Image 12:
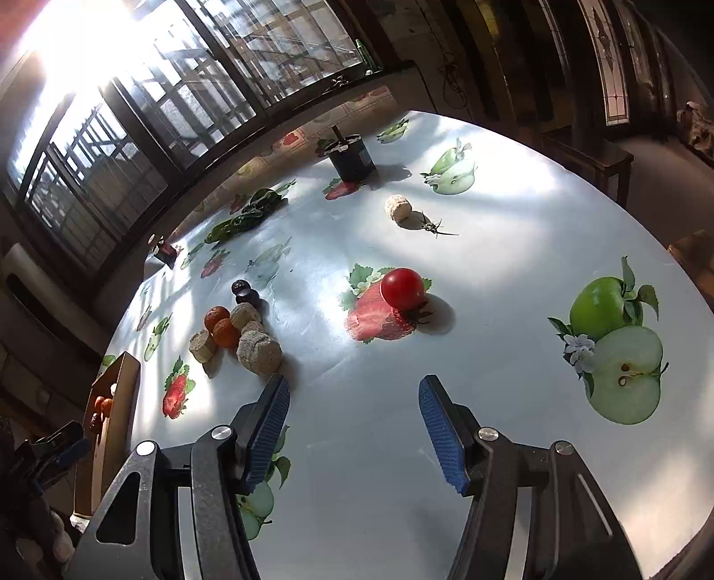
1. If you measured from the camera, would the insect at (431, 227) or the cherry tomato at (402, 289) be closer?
the cherry tomato
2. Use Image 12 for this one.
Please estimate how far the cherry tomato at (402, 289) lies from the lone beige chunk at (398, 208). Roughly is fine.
4 inches
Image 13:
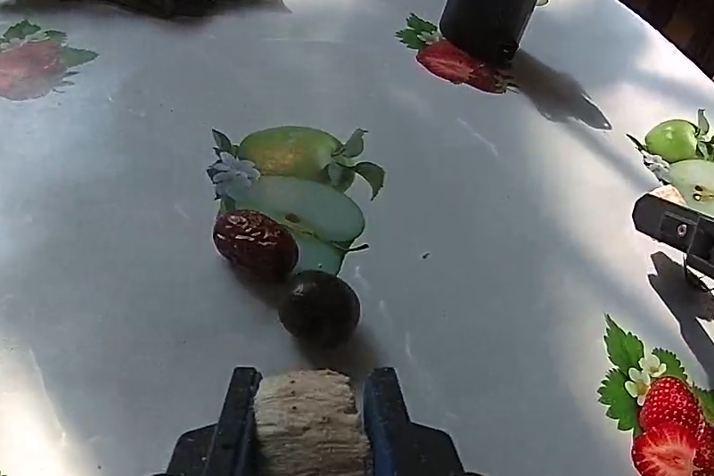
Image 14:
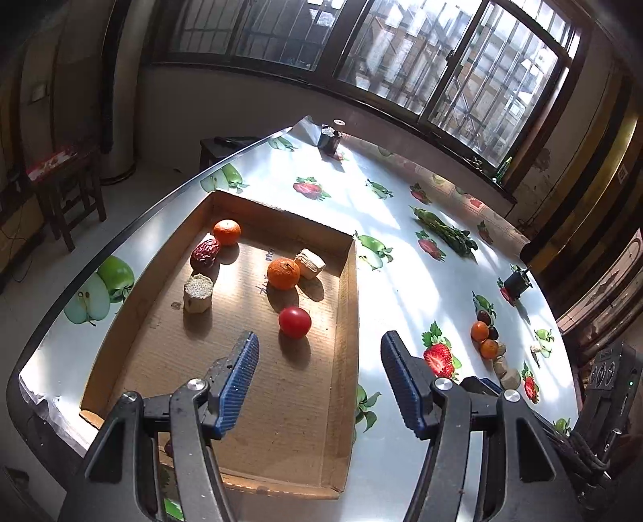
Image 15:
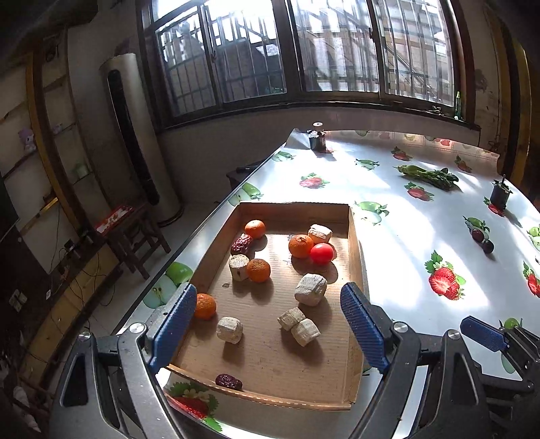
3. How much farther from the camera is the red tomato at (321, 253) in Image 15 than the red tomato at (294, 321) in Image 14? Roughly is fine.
2 inches
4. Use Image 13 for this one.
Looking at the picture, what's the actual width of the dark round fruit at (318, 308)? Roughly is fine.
1 inch
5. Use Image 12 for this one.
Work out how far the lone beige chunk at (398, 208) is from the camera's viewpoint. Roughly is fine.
10 inches
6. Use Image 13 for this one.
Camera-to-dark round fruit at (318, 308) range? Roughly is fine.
7 inches
